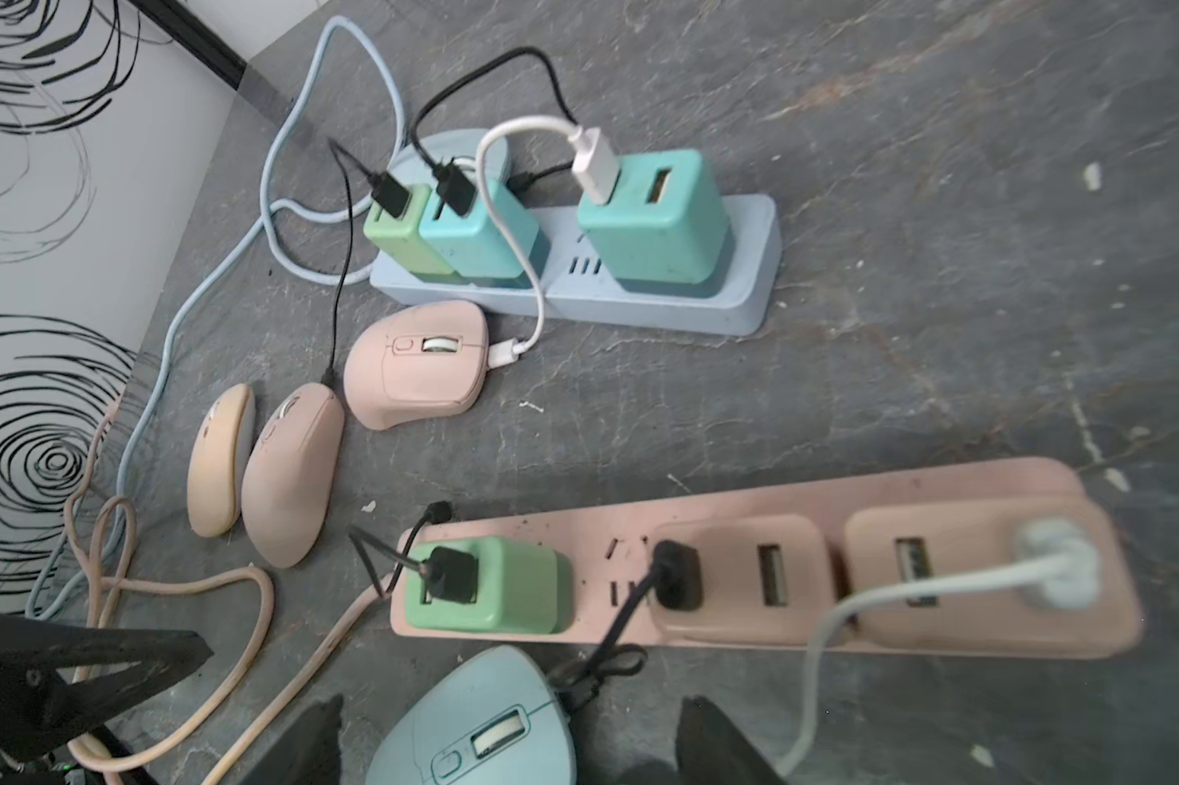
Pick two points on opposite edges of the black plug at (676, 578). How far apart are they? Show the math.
True span ≈ 1.5 cm
Opposite edges: (674, 541), (678, 610)
Span in pixels = √((678 - 674)² + (610 - 541)²) = 69 px
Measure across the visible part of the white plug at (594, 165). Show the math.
True span ≈ 2.3 cm
Opposite edges: (577, 130), (611, 197)
Span in pixels = √((611 - 577)² + (197 - 130)²) = 75 px
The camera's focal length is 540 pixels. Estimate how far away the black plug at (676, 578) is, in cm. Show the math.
Depth = focal length · true span / span in pixels = 540 · 1.5 / 69 = 11.7 cm
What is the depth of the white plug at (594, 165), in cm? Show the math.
Depth = focal length · true span / span in pixels = 540 · 2.3 / 75 = 16.6 cm
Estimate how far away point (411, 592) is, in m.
0.18
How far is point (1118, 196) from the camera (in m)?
0.16
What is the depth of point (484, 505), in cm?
26.4
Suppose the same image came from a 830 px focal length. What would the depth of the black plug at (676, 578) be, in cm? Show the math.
Depth = focal length · true span / span in pixels = 830 · 1.5 / 69 = 18.0 cm
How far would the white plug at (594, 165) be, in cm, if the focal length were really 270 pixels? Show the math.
Depth = focal length · true span / span in pixels = 270 · 2.3 / 75 = 8.3 cm
